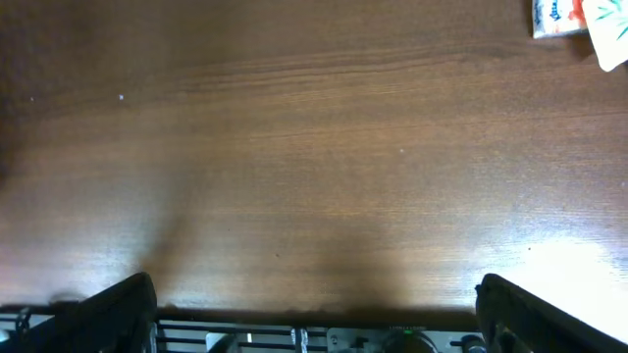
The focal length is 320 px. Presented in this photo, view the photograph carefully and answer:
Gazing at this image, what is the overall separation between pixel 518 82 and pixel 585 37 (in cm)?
7.9

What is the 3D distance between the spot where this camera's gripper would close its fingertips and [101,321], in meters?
0.053

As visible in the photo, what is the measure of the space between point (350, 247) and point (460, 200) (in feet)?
0.486

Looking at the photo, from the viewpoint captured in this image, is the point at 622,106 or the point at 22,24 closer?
the point at 622,106

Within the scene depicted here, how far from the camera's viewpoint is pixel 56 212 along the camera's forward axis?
518 millimetres

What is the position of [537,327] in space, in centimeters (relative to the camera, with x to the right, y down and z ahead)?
(5.0, 3.4, 6.9)

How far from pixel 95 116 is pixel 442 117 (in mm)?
508

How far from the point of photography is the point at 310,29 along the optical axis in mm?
414

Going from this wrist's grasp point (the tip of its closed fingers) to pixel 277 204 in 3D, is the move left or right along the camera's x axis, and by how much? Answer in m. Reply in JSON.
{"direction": "left", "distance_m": 0.046}

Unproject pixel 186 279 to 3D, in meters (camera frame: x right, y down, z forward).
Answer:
(-0.185, 0.156, 0.472)

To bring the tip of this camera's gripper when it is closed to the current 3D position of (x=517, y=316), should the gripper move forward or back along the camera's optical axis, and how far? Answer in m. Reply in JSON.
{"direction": "back", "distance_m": 0.019}

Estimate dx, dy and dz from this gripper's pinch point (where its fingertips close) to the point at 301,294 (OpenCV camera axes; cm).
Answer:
(-1.3, 12.8, 34.1)

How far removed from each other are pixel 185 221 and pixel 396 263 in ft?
0.996

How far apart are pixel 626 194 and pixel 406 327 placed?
287 mm

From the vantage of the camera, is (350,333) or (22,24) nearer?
(350,333)

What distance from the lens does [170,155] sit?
1.536ft

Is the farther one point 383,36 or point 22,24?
point 22,24

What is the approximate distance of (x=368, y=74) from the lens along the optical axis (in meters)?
0.401

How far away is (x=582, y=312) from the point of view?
1.196 feet

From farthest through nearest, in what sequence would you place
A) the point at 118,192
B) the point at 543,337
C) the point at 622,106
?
the point at 118,192, the point at 622,106, the point at 543,337

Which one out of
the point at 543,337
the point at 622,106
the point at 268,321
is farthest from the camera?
the point at 268,321

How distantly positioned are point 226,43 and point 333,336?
1.375 ft

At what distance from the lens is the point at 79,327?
0.218ft

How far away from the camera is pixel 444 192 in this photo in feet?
1.277

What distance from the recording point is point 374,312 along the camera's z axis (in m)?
0.416

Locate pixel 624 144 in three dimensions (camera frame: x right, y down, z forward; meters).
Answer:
(0.344, -0.034, 0.347)

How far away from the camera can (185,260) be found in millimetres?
471
